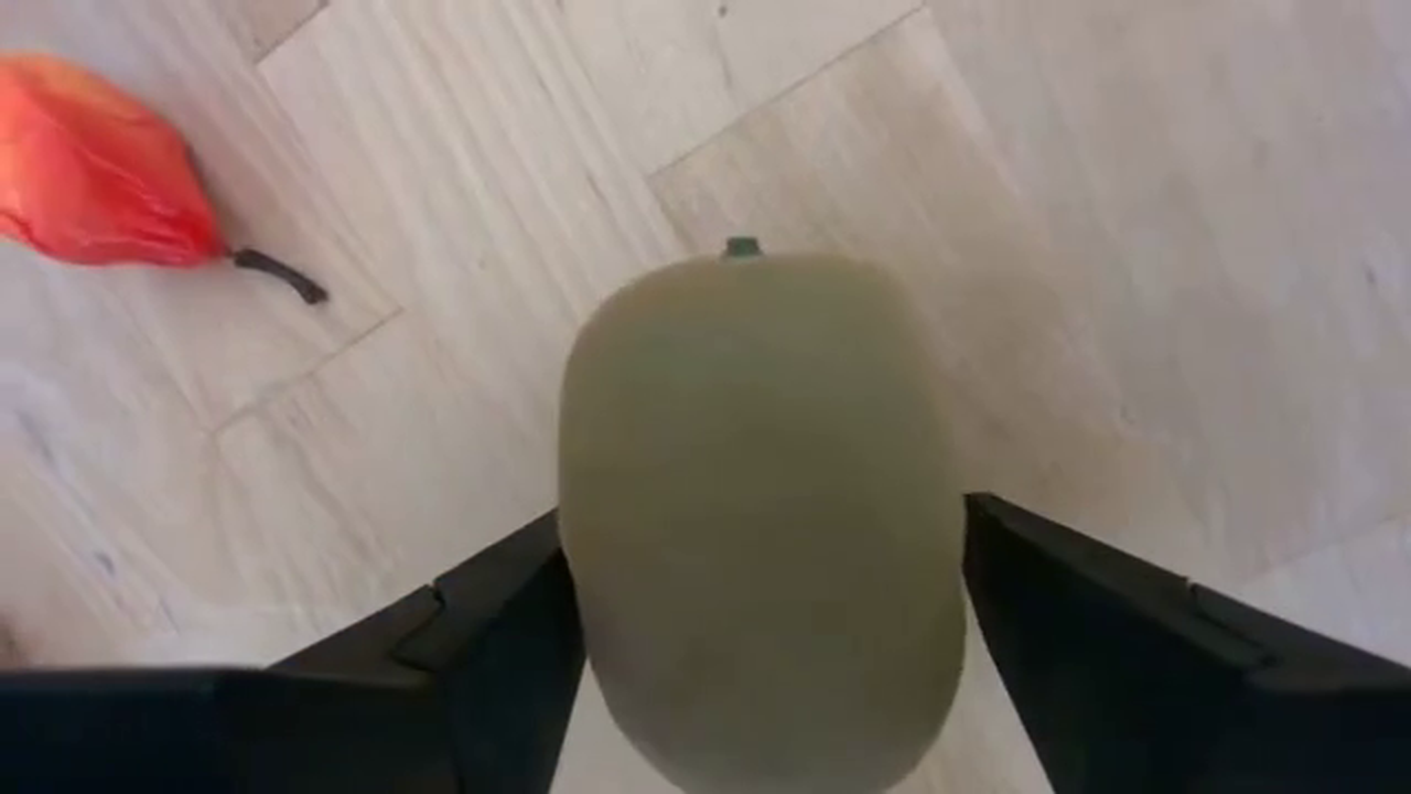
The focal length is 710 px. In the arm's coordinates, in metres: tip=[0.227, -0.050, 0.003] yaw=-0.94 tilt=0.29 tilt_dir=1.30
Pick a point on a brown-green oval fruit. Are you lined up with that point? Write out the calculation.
Brown-green oval fruit: pixel (759, 508)
Where the gripper would land: (776, 521)
Gap right in the image ~ 0.001 m
Gap up in the image ~ 0.010 m
Image right, in the arm's axes = (cos(yaw), sin(yaw)) = (cos(-0.94), sin(-0.94)) = (0.590, -0.808)
Image up, in the arm's axes = (-sin(yaw), cos(yaw)) = (0.808, 0.590)
Move = gap right * image right + gap up * image up = 0.001 * (0.590, -0.808) + 0.010 * (0.808, 0.590) = (0.009, 0.005) m
New position = tip + move = (0.227, -0.050) + (0.009, 0.005) = (0.236, -0.045) m
Distance to move = sqrt(0.009**2 + 0.005**2) = 0.010 m
Lined up (within 0.02 m)? 0.010 < 0.02, so yes
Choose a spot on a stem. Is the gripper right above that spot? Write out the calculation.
Stem: pixel (278, 272)
Where the gripper would land: (776, 521)
Gap right in the image ~ -0.087 m
Gap up in the image ~ 0.038 m
Image right, in the arm's axes = (cos(yaw), sin(yaw)) = (cos(-0.94), sin(-0.94)) = (0.590, -0.808)
Image up, in the arm's axes = (-sin(yaw), cos(yaw)) = (0.808, 0.590)
Move = gap right * image right + gap up * image up = -0.087 * (0.590, -0.808) + 0.038 * (0.808, 0.590) = (-0.021, 0.093) m
New position = tip + move = (0.227, -0.050) + (-0.021, 0.093) = (0.206, 0.043) m
Distance to move = sqrt((-0.021)**2 + 0.093**2) = 0.095 m
Lined up (within 0.02 m)? 0.095 >= 0.02, so no
